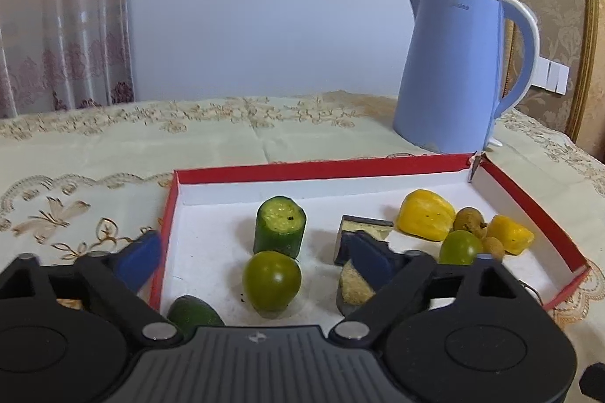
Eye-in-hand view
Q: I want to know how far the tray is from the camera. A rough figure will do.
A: 28 centimetres.
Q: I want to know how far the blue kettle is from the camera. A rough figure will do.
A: 38 centimetres.
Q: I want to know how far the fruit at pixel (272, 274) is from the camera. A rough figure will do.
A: 17 centimetres.
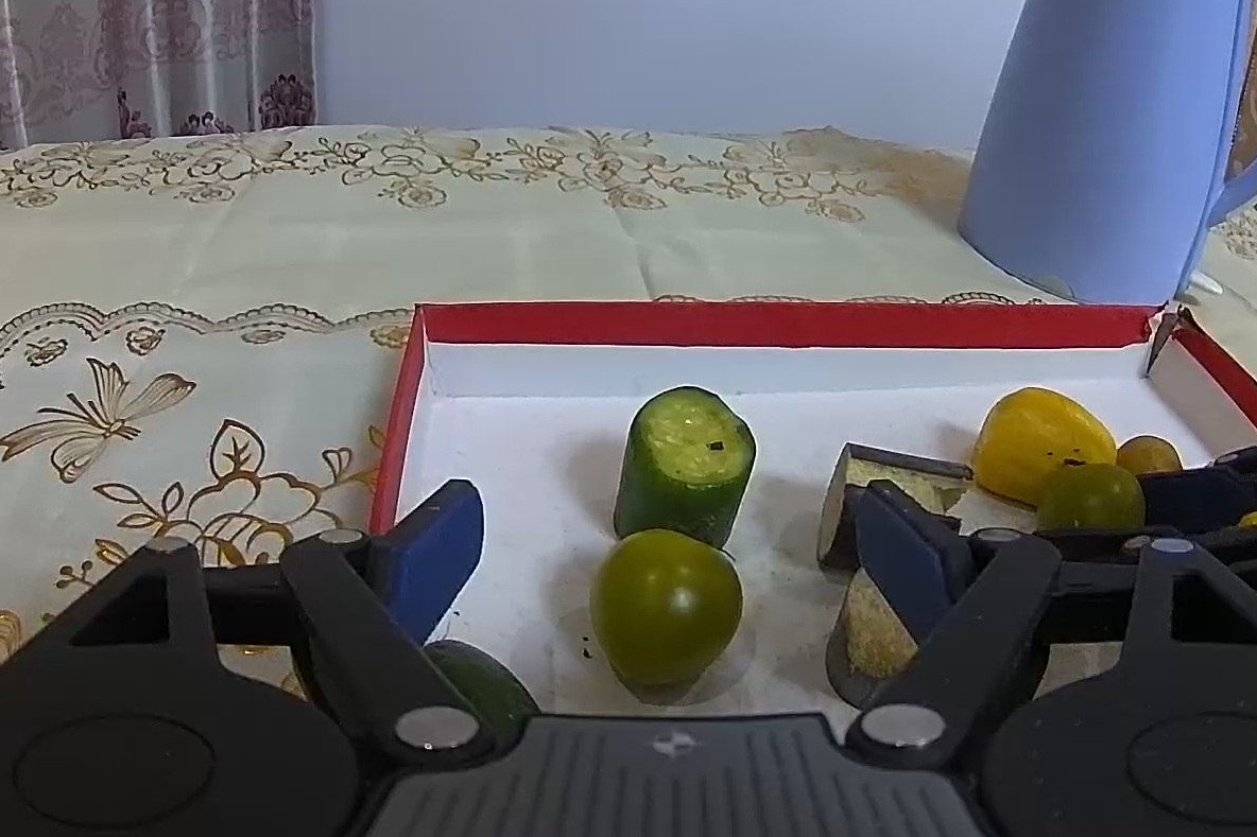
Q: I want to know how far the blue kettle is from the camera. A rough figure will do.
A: 38 centimetres.
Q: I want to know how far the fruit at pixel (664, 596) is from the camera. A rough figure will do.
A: 16 centimetres.
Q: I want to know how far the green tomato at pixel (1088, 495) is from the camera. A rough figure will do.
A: 21 centimetres.
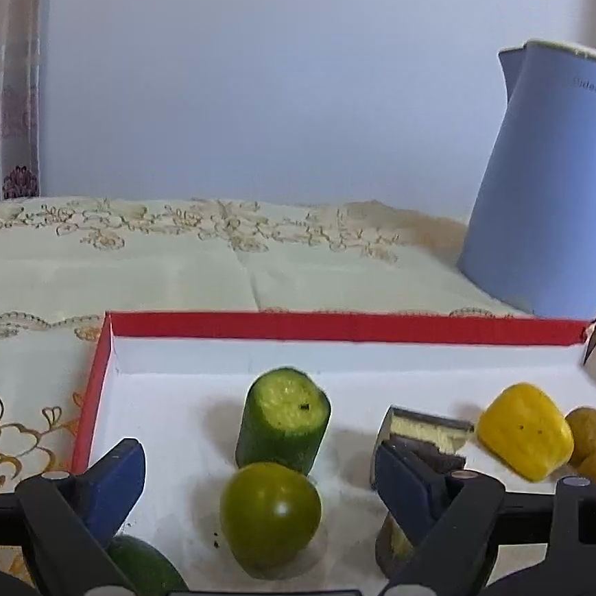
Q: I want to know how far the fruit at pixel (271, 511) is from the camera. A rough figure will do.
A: 16 centimetres.
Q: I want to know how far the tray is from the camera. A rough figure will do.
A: 26 centimetres.
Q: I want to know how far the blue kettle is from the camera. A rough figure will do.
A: 37 centimetres.
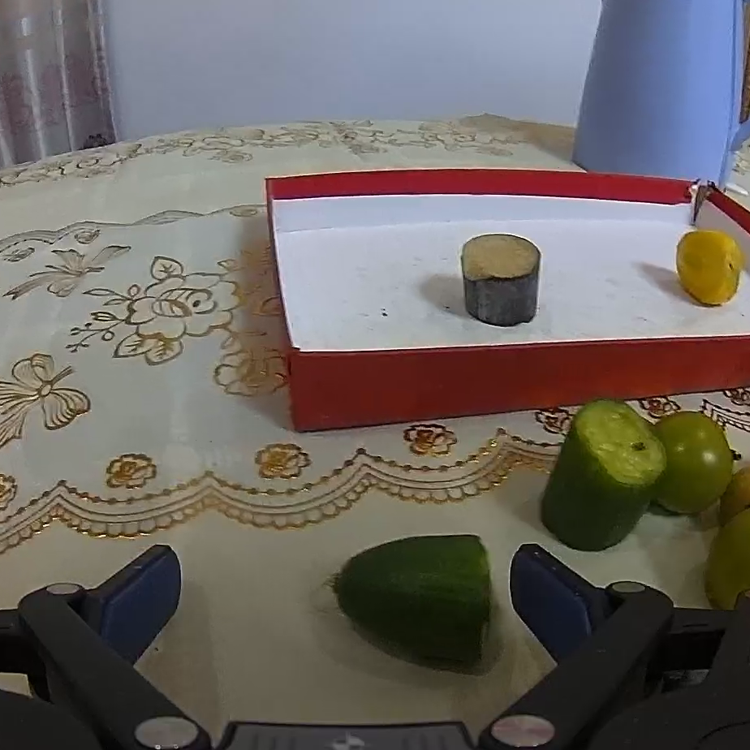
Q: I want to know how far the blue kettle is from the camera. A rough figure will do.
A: 41 centimetres.
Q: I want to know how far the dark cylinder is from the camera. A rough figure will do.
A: 25 centimetres.
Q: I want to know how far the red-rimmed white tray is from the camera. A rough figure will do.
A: 21 centimetres.
